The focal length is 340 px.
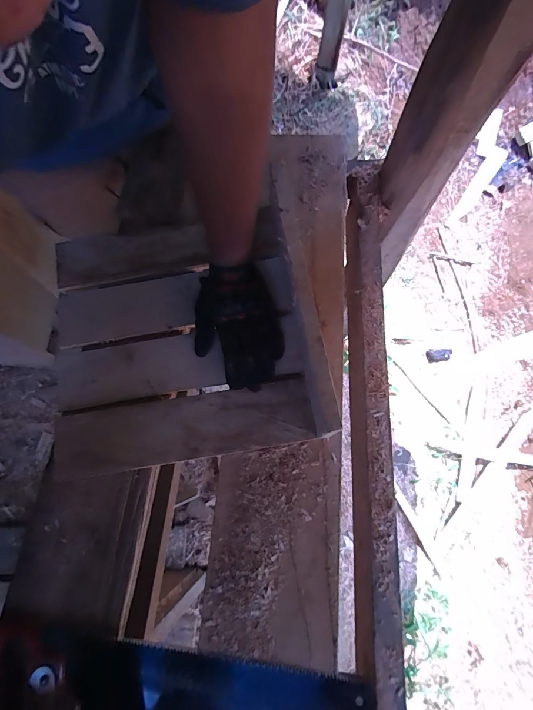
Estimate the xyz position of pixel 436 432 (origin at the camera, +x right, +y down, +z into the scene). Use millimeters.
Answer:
(813, 371, 1637)

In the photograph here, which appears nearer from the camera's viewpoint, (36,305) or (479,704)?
(36,305)

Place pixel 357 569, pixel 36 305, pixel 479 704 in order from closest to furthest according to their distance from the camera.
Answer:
pixel 357 569
pixel 36 305
pixel 479 704

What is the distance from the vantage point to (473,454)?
64.91 inches

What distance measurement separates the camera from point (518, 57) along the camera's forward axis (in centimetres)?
38.1

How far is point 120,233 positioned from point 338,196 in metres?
0.39

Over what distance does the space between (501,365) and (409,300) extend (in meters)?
0.60

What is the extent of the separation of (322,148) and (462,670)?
6.661 feet

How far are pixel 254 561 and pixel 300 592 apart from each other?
0.07 meters

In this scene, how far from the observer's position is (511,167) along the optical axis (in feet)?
6.59

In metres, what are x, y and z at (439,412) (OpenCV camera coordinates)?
(0.849, 0.284, 1.675)

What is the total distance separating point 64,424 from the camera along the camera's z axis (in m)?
0.49

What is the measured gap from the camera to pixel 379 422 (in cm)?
51.2

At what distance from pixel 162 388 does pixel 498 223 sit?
2.18 m

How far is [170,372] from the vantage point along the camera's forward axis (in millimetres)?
510

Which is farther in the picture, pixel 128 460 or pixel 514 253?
pixel 514 253

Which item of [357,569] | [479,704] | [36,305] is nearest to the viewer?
[357,569]

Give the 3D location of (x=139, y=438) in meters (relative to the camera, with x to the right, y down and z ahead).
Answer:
(-0.182, 0.120, 0.489)

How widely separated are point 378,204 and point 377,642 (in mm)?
677

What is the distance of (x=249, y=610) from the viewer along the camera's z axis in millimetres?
422

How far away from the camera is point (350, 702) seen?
0.40m

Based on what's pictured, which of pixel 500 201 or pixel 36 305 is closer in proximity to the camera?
pixel 36 305

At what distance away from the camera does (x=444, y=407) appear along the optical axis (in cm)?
169.2
